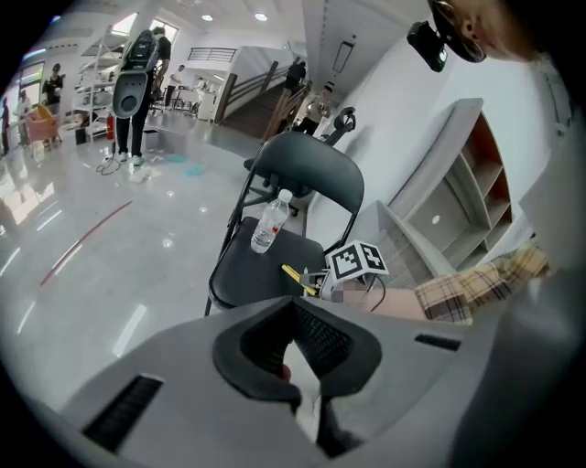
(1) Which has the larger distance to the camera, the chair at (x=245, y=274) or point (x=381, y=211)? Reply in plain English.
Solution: Of the chair at (x=245, y=274) and point (x=381, y=211), the one sitting further away is point (x=381, y=211).
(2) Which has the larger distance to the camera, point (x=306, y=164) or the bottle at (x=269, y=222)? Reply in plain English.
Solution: Of point (x=306, y=164) and the bottle at (x=269, y=222), the one sitting further away is point (x=306, y=164).
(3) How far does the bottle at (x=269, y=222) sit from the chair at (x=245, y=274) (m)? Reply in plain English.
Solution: Going straight from the chair at (x=245, y=274) to the bottle at (x=269, y=222) covers 0.166 m.
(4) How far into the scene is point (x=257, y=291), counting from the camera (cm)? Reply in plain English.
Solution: The camera is separated from point (x=257, y=291) by 35.6 cm.
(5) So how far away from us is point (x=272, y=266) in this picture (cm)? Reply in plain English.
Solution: Point (x=272, y=266) appears at a camera distance of 44.2 cm.
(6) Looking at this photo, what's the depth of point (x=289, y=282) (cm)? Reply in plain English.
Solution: Point (x=289, y=282) is at a depth of 42.4 cm.
